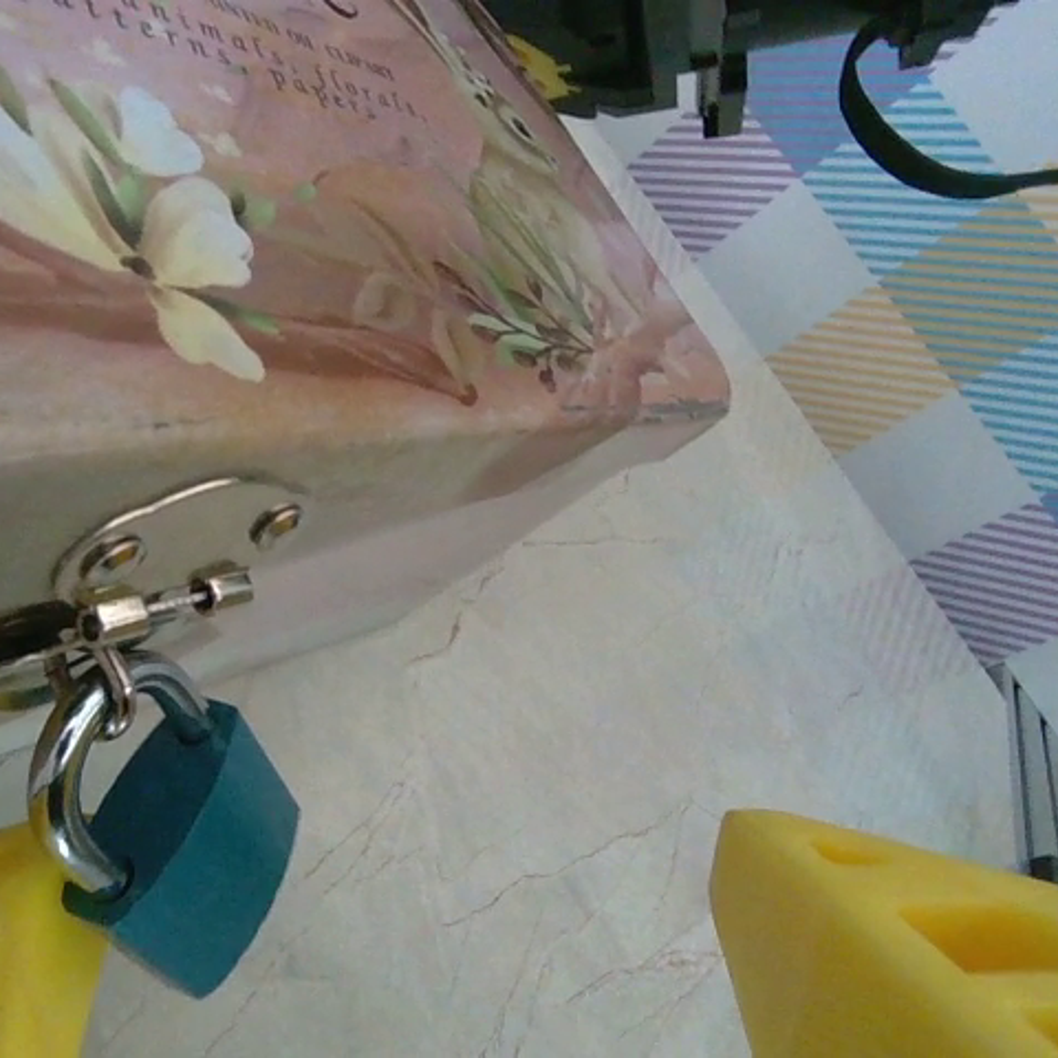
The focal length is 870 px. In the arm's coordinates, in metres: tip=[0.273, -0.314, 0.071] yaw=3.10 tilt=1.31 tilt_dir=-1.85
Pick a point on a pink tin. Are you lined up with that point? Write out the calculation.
Pink tin: pixel (153, 265)
Where the gripper would land if lowered straight down: (167, 976)
Gap right in the picture ≈ -0.052 m
Gap up in the picture ≈ 0.021 m
Picture right, in the arm's axes = (cos(yaw), sin(yaw)) = (cos(3.10), sin(3.10)) = (-0.999, 0.042)
Picture up, in the arm's axes = (-sin(yaw), cos(yaw)) = (-0.042, -0.999)
Move = gap right * picture right + gap up * picture up = -0.052 * (-0.999, 0.042) + 0.021 * (-0.042, -0.999) = (0.051, -0.023) m
Goal = tip + move = (0.273, -0.314) + (0.051, -0.023) = (0.324, -0.337) m
Length of the move = sqrt(0.051^2 + (-0.023)^2) = 0.056 m
Lined up (within 0.02 m)? 0.056 >= 0.02, so no
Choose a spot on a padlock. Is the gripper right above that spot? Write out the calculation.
Padlock: pixel (186, 849)
Where the gripper would land if lowered straight down: (167, 976)
Gap right in the picture ≈ -0.026 m, after correcting for the viewing angle (in raw pixels, the point is right of the landing spot)
Gap up in the picture ≈ -0.006 m, after correcting for the viewing angle (in raw pixels, the point is above the landing spot)
Picture right, in the arm's axes = (cos(yaw), sin(yaw)) = (cos(3.10), sin(3.10)) = (-0.999, 0.042)
Picture up, in the arm's axes = (-sin(yaw), cos(yaw)) = (-0.042, -0.999)
Move = gap right * picture right + gap up * picture up = -0.026 * (-0.999, 0.042) + (-0.006) * (-0.042, -0.999) = (0.026, 0.005) m
Goal = tip + move = (0.273, -0.314) + (0.026, 0.005) = (0.299, -0.309) m
Length of the move = sqrt(0.026^2 + 0.005^2) = 0.026 m
Lined up (within 0.02 m)? 0.026 >= 0.02, so no
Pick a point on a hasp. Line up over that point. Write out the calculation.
Hasp: pixel (126, 576)
Where the gripper would land if lowered straight down: (167, 976)
Gap right in the picture ≈ -0.041 m
Gap up in the picture ≈ 0.009 m
Picture right, in the arm's axes = (cos(yaw), sin(yaw)) = (cos(3.10), sin(3.10)) = (-0.999, 0.042)
Picture up, in the arm's axes = (-sin(yaw), cos(yaw)) = (-0.042, -0.999)
Move = gap right * picture right + gap up * picture up = -0.041 * (-0.999, 0.042) + 0.009 * (-0.042, -0.999) = (0.041, -0.011) m
Goal = tip + move = (0.273, -0.314) + (0.041, -0.011) = (0.314, -0.325) m
Length of the move = sqrt(0.041^2 + (-0.011)^2) = 0.042 m
Lined up to begin with (within 0.02 m)? 0.042 >= 0.02, so no
